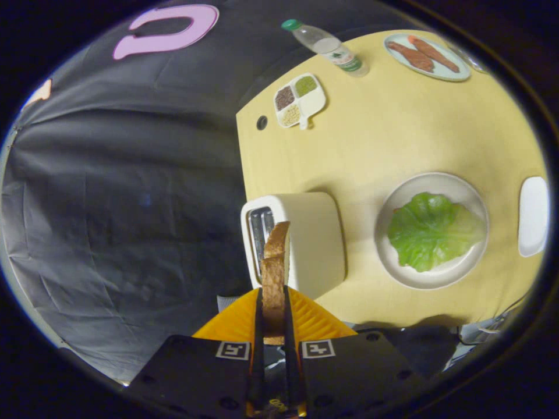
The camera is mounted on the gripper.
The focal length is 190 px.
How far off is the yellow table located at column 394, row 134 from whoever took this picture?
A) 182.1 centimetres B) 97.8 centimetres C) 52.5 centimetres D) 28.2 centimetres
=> D
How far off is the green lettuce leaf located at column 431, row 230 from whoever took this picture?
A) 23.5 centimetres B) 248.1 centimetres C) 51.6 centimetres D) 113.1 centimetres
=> A
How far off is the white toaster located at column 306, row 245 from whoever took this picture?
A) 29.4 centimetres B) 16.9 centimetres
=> A
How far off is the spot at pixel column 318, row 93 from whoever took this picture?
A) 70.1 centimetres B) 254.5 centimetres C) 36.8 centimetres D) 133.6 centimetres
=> C
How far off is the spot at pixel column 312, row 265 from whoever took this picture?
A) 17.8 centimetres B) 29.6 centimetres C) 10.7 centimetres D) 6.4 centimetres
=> B
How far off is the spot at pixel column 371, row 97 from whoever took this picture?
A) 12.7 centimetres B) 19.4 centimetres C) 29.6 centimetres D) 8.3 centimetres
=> C
